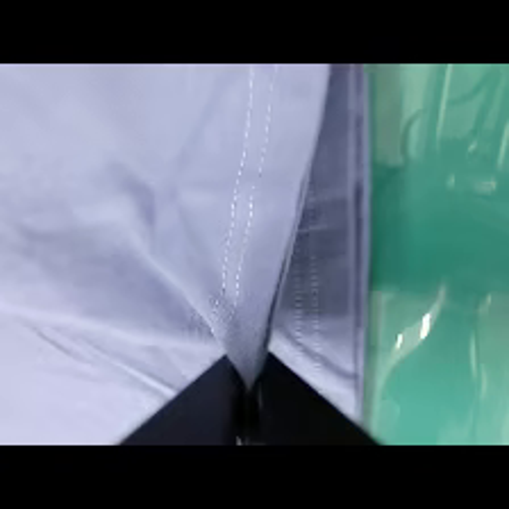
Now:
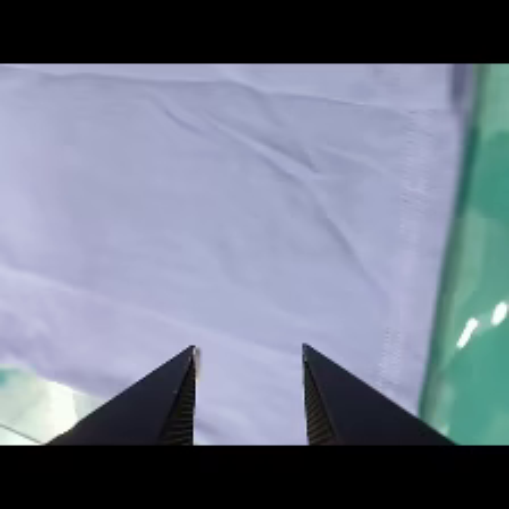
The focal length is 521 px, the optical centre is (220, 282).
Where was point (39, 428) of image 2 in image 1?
out of view
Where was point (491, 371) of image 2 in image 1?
out of view
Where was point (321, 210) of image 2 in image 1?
hidden
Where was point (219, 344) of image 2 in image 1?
out of view
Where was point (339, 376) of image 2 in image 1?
on the gripper
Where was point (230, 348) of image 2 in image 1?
out of view
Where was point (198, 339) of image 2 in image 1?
out of view
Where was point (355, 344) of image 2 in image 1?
out of view
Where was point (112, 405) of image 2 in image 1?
on the gripper
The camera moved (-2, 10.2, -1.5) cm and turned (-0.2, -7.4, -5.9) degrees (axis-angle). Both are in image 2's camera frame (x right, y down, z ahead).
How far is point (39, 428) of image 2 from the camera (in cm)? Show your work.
Same point in image 1: out of view, so can't triangulate
Depth ≈ 49.4 cm
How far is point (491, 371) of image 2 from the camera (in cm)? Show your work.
Same point in image 1: out of view, so can't triangulate
Depth ≈ 26.7 cm
